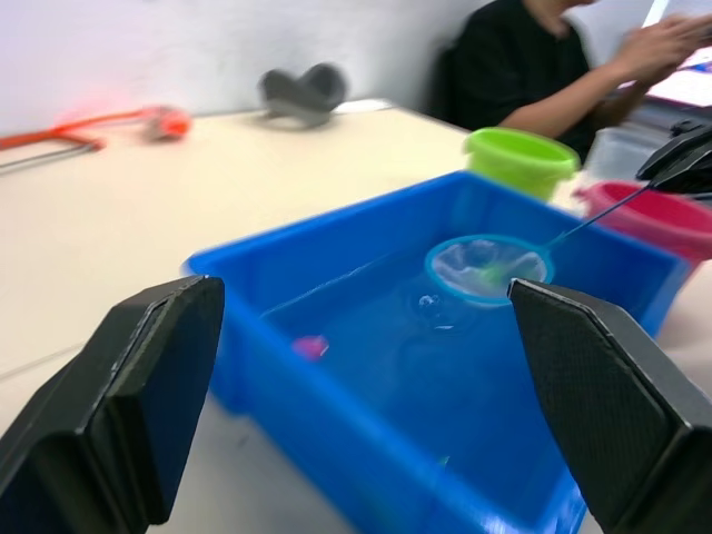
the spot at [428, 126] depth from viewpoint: 0.83 meters
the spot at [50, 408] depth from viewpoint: 0.06 meters
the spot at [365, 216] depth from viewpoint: 0.30 meters
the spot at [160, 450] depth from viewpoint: 0.06 meters
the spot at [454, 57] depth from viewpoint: 0.93 meters
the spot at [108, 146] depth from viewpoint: 0.55 meters
